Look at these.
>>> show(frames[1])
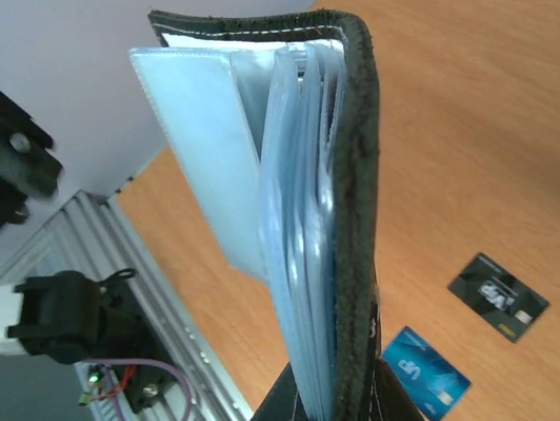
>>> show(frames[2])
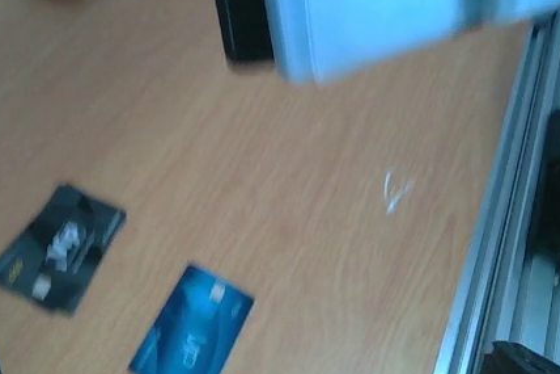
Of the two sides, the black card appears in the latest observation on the left.
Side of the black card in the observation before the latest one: right.
